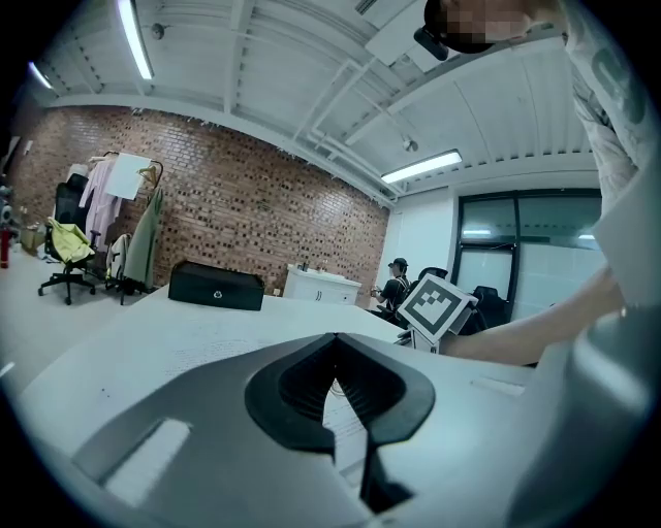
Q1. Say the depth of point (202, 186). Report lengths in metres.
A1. Looks like 1.530 metres.

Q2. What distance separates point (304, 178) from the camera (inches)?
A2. 87.2 inches from the camera.

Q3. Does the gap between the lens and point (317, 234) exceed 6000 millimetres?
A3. no

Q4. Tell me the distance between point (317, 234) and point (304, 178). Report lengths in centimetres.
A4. Approximately 89.5 centimetres.

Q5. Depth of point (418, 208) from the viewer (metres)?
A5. 2.632 metres from the camera.

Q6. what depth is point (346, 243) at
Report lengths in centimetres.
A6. Estimated at 270.4 centimetres.

